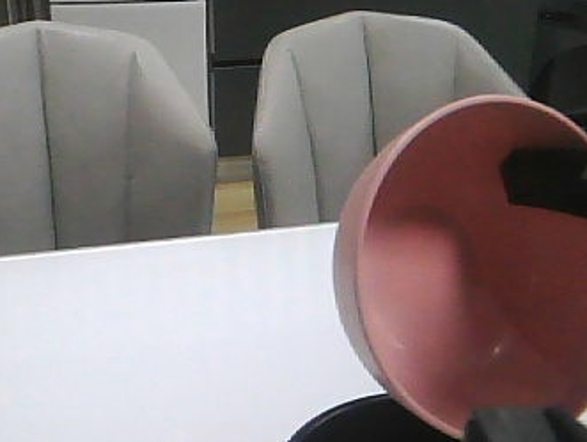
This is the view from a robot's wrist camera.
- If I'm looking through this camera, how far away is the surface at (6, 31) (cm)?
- The camera is 123.3cm from the surface at (6, 31).
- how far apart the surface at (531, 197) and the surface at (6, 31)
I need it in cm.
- Just about 104.2cm.
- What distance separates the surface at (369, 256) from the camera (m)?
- Close to 0.362m.
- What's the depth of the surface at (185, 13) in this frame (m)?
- Looks like 2.740m.
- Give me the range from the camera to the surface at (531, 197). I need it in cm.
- That's 35.9cm.
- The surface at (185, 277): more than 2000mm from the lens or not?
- No
